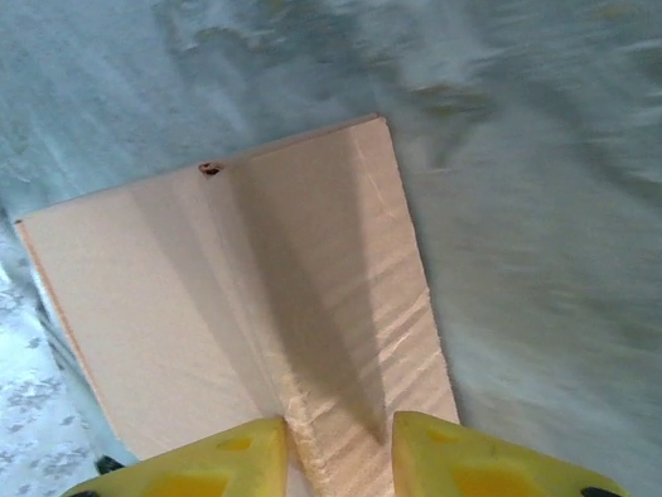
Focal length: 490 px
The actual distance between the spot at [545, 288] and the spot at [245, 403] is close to 0.061 m.
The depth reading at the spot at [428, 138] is 0.095 m.
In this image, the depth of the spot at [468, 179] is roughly 0.092 m.
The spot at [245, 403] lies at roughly 0.096 m from the camera.
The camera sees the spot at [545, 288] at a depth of 0.090 m.
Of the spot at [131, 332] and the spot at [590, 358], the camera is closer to the spot at [590, 358].
